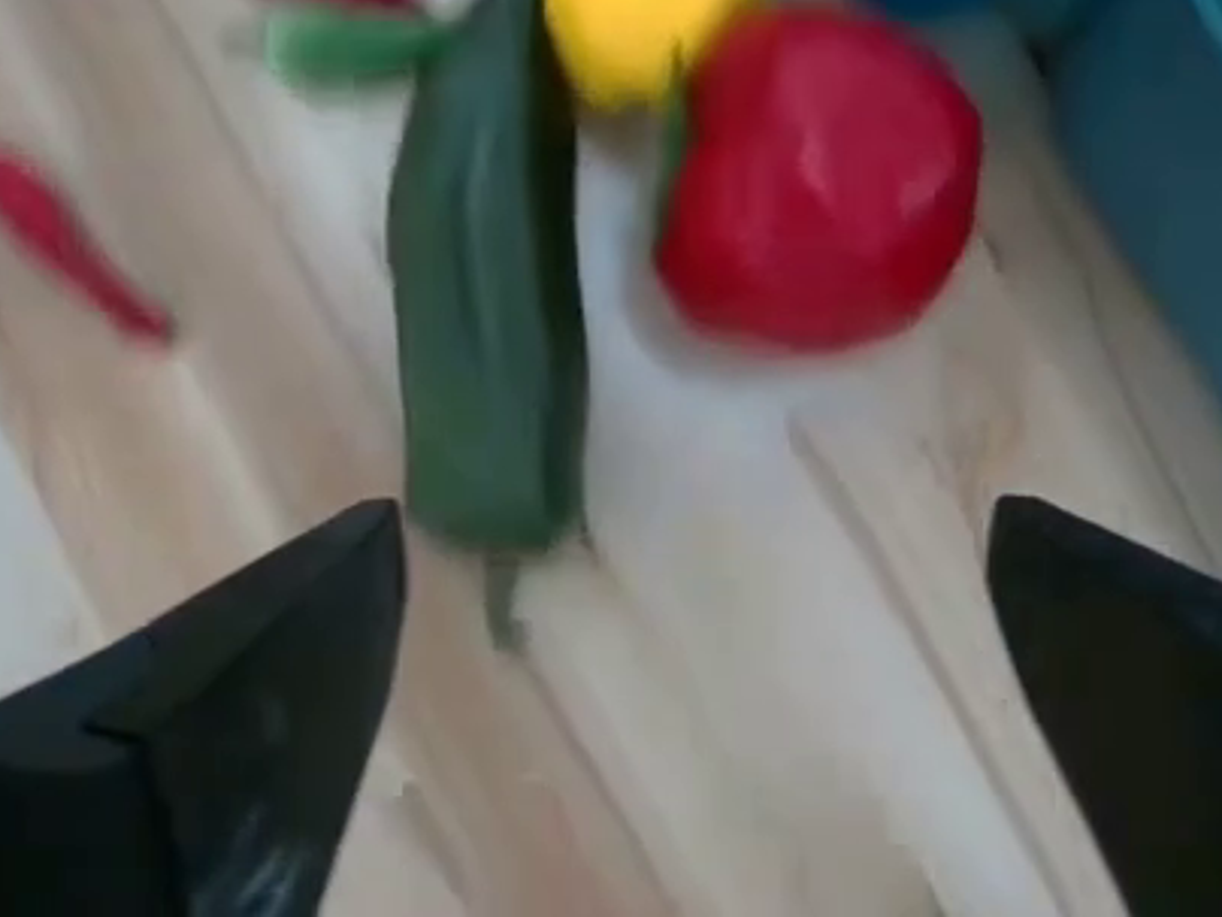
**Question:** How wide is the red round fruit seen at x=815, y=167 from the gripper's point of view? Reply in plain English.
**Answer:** roughly 5.5 cm

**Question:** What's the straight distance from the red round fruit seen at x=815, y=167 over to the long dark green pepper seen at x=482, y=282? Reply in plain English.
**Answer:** The distance is about 7.0 cm.

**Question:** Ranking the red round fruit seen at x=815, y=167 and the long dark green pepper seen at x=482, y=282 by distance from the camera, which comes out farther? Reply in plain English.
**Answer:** Farther: the long dark green pepper

